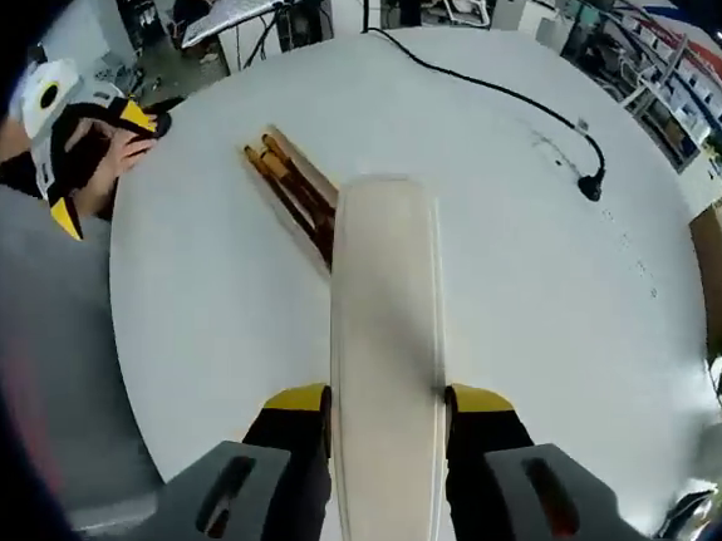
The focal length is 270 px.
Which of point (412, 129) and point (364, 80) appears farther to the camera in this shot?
point (364, 80)

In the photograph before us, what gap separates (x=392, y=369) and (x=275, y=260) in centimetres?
15.0

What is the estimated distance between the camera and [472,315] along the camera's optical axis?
0.200m

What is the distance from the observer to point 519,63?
38.5 cm

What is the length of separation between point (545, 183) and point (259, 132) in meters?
0.360

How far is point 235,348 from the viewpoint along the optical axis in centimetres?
19.8

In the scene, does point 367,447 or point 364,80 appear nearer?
point 367,447

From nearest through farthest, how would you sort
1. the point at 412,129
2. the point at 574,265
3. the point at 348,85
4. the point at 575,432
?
the point at 575,432 → the point at 574,265 → the point at 412,129 → the point at 348,85

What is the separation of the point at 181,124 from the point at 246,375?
41.9 centimetres

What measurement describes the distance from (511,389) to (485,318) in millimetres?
66

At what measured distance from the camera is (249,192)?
0.833 feet

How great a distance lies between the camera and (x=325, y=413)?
0.085m

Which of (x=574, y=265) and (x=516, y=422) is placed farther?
(x=574, y=265)

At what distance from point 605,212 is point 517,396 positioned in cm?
27.4

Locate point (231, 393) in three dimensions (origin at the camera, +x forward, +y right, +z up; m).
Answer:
(0.185, -0.109, -0.101)

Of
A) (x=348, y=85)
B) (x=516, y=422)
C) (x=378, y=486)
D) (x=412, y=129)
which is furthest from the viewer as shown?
(x=348, y=85)

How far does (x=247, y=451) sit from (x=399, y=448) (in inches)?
3.09

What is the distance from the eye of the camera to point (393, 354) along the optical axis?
11.9cm

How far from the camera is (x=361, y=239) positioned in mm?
136

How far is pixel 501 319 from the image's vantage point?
0.197m

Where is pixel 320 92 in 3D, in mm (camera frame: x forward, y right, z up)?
(318, -63, 256)

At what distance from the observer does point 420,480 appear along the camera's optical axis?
0.100 m

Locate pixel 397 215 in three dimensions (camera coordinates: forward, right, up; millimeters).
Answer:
(139, 19, 30)
